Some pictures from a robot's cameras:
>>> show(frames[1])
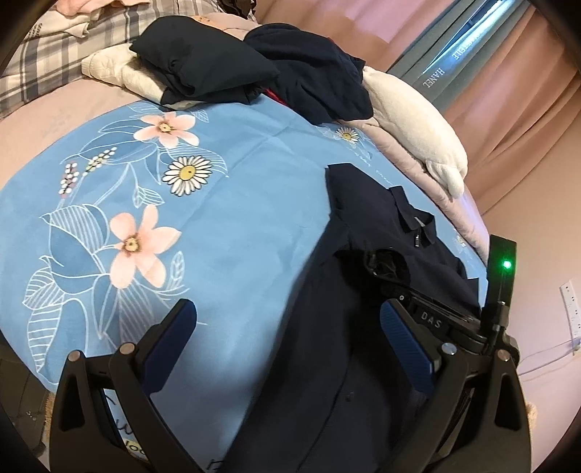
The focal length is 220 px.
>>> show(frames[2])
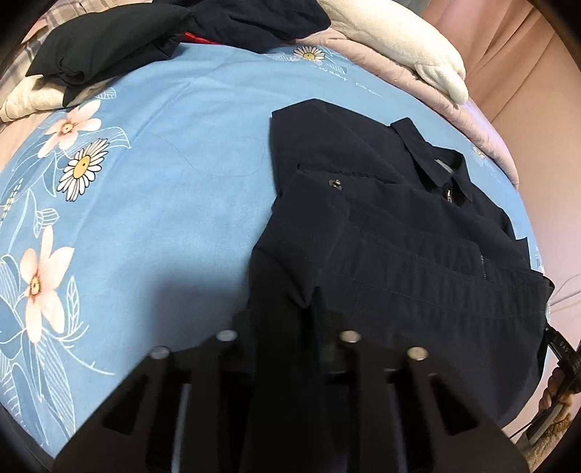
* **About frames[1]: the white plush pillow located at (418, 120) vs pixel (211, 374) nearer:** Pixel (211, 374).
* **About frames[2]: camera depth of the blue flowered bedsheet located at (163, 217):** 0.141 metres.
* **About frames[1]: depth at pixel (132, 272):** 0.159 metres.
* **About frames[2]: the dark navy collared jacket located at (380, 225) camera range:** 0.172 metres.
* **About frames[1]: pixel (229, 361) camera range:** 0.163 metres.
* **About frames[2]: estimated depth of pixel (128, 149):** 0.155 metres.
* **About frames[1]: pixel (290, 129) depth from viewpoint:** 0.430 metres.
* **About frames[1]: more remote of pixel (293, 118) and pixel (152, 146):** Pixel (293, 118).
